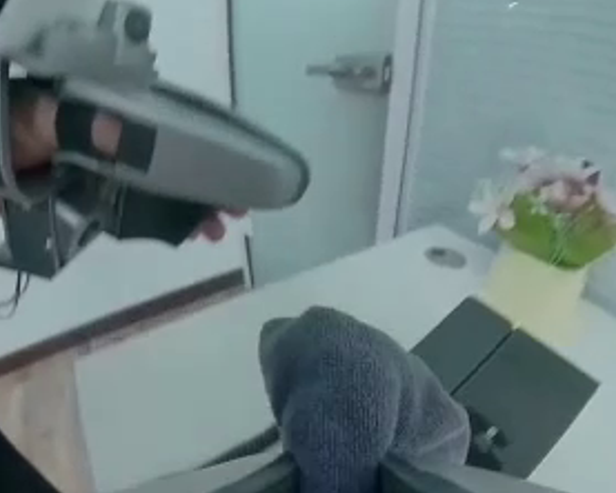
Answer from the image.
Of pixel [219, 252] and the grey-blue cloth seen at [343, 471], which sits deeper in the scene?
pixel [219, 252]
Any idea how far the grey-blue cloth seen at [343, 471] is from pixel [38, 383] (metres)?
1.70 metres
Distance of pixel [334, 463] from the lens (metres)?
0.09 metres
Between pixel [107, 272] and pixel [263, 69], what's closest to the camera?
pixel [263, 69]
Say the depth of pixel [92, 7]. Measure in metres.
0.13 metres
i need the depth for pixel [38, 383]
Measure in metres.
1.19 metres
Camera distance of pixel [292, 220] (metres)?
1.21 metres
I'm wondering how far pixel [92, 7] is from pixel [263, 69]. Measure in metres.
1.08 metres
